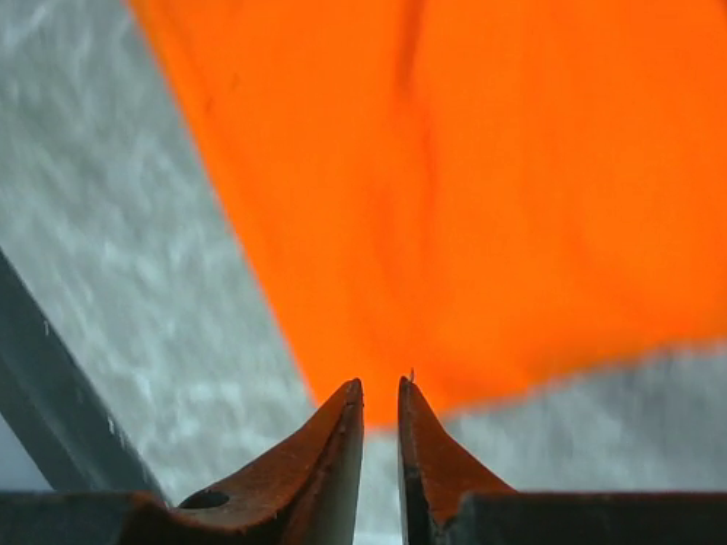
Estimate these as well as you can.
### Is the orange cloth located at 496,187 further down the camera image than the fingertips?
No.

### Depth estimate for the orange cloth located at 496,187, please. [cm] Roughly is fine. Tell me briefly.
It's roughly 17cm from the lens.

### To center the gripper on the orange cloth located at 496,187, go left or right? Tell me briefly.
It's right for the orange cloth located at 496,187.

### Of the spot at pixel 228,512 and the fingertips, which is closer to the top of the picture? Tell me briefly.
The fingertips are nearer the top of the picture than the spot at pixel 228,512.

